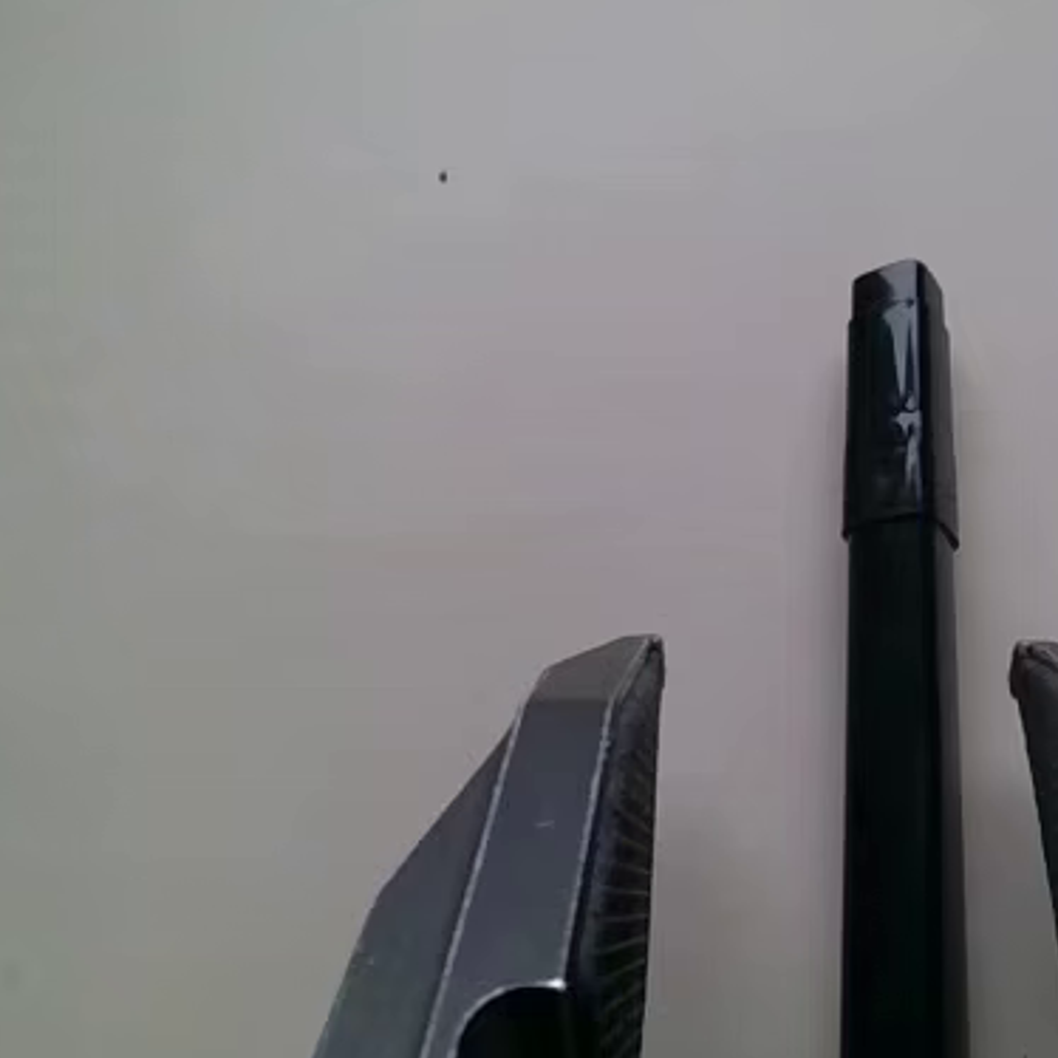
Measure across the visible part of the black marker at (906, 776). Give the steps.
Real size ≈ 1.0 cm
Edge pixels: (847, 776), (957, 776)
Size in pixels = 957 - 847 = 110 px
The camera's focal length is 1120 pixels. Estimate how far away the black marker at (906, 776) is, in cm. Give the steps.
Distance from the camera = focal length × real size / size in pixels = 1120 × 1.0 / 110 = 10.2 cm
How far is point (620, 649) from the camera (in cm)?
9.9
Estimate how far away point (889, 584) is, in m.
0.110
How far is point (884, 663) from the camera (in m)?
0.108
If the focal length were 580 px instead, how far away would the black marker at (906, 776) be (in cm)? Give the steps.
Distance from the camera = focal length × real size / size in pixels = 580 × 1.0 / 110 = 5.3 cm
